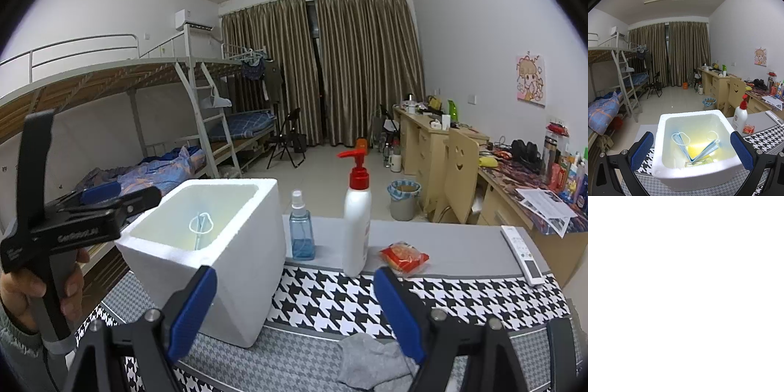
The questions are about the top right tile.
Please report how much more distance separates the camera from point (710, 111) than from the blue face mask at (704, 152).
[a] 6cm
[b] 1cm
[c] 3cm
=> [a] 6cm
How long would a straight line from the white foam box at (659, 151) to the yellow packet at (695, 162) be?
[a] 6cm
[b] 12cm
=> [b] 12cm
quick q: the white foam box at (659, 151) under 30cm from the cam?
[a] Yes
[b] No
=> [a] Yes
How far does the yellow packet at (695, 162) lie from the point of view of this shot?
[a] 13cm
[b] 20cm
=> [b] 20cm
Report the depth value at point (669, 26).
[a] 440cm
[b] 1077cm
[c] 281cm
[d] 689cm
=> [c] 281cm
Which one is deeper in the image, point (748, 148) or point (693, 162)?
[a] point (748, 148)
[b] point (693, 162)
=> [b] point (693, 162)
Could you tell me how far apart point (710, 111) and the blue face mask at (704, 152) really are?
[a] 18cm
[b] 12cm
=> [b] 12cm
